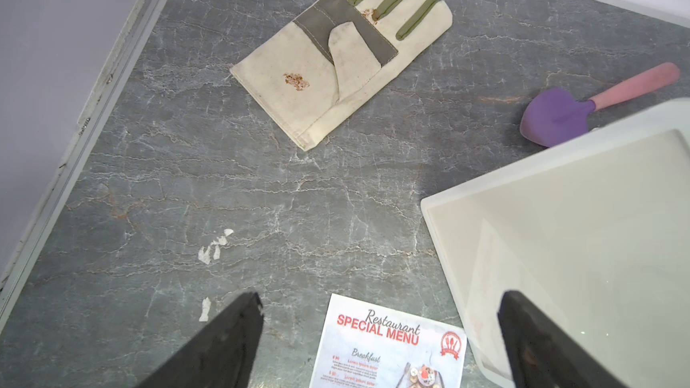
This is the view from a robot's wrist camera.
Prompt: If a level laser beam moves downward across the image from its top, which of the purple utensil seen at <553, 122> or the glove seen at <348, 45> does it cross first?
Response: the glove

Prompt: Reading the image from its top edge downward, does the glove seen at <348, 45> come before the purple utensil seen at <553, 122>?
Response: yes

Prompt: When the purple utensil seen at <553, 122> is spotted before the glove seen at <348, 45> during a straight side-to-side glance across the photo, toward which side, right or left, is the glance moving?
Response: left

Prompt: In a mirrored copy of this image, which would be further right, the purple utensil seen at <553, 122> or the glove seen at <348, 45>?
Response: the glove

